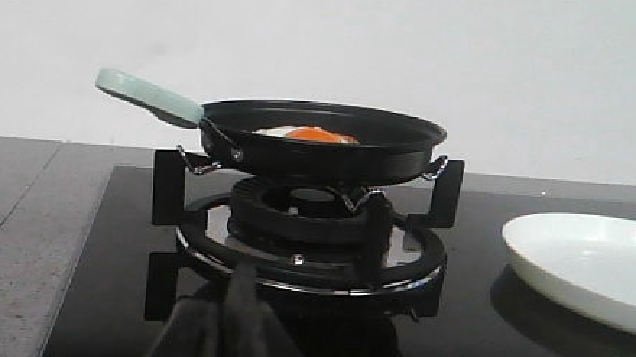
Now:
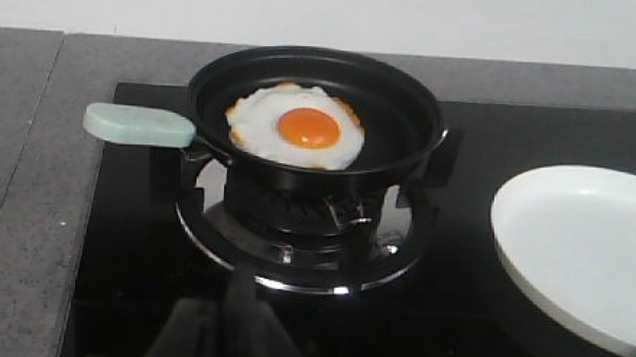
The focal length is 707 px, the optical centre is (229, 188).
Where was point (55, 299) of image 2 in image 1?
[49, 296]
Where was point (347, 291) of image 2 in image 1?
[364, 292]
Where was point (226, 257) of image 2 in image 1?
[227, 263]
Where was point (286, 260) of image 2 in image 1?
[296, 264]
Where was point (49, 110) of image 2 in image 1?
[46, 182]
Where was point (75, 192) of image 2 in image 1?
[72, 230]
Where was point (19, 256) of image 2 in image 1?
[10, 266]
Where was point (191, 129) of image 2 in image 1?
[201, 110]
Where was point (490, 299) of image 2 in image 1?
[517, 308]
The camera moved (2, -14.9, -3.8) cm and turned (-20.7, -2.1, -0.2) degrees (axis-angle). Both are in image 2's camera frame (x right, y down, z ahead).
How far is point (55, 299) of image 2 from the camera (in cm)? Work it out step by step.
Same point in image 1: (49, 296)
Lens distortion: small
Corrected for the turn = (49, 296) rotated by (20.7, 2.1, 0.2) degrees = (75, 37)
Disparity in y = 37 - 299 = -262 px
Pixels from centre = 37 - 188 = -151 px
Depth = (focal length * move down - pixels from centre * move ahead) / disparity = (707 * (-14.9) - (-151) * (-3.8)) / (-262) = (-10534.3 - 573.8) / (-262) = -11108.1 / (-262) = 42.4 cm
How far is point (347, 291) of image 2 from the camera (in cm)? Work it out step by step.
Same point in image 1: (364, 292)
Lens distortion: small
Corrected for the turn = (364, 292) rotated by (20.7, 2.1, 0.2) degrees = (393, 34)
Disparity in y = 34 - 291 = -257 px
Pixels from centre = 34 - 188 = -154 px
Depth = (focal length * move down - pixels from centre * move ahead) / disparity = (707 * (-14.9) - (-154) * (-3.8)) / (-257) = (-10534.3 - 585.2) / (-257) = -11119.5 / (-257) = 43.3 cm
